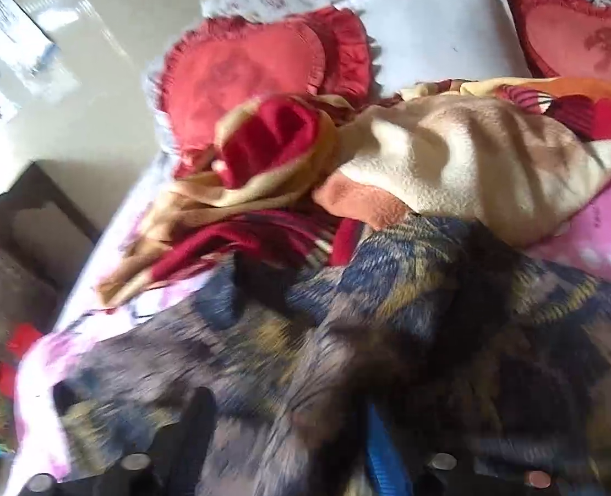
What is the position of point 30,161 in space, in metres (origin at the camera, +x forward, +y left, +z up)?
(1.214, 1.296, 0.499)

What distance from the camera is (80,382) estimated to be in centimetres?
21.8

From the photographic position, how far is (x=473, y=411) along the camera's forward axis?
116 mm

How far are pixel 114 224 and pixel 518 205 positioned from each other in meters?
0.734

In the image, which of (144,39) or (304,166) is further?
(144,39)

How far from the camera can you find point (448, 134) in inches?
7.12

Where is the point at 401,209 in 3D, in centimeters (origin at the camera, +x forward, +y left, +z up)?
(16.8, -4.8, 2.1)

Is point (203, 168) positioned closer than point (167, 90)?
Yes

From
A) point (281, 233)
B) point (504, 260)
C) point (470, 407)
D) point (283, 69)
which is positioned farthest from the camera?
point (283, 69)

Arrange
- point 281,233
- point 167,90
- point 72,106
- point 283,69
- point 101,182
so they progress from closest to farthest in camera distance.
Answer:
point 281,233 → point 283,69 → point 167,90 → point 72,106 → point 101,182

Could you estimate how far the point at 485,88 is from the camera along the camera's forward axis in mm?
274

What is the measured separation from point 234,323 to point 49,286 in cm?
248.6

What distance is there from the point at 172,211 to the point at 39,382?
275 mm

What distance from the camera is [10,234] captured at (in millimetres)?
1564

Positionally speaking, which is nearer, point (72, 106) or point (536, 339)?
point (536, 339)

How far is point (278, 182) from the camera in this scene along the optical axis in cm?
21.7

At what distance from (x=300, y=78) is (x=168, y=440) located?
50.5 centimetres

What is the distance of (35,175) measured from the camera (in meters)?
1.221

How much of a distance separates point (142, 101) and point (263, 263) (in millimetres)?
1151

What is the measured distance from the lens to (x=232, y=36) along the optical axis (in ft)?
1.742

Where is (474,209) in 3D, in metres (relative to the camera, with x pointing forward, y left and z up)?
(0.154, -0.083, 0.022)

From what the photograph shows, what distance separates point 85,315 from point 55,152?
1289 mm

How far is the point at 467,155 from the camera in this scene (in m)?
0.166
